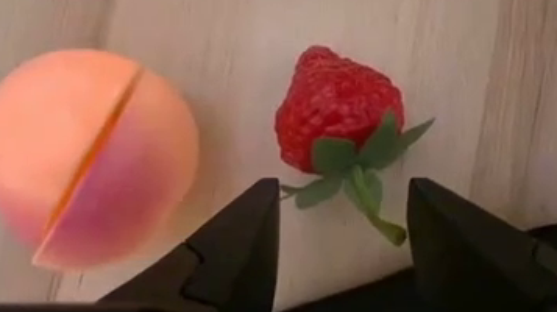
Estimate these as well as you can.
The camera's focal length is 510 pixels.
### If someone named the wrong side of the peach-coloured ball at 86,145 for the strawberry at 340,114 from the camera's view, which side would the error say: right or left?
Left

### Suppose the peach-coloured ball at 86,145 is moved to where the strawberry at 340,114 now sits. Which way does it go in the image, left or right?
Right

